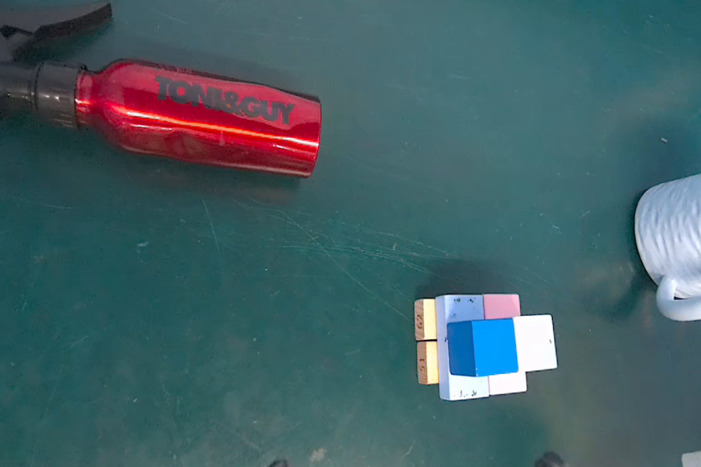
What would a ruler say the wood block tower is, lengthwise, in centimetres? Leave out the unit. 8.6
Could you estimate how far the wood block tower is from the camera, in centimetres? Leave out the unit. 26.2
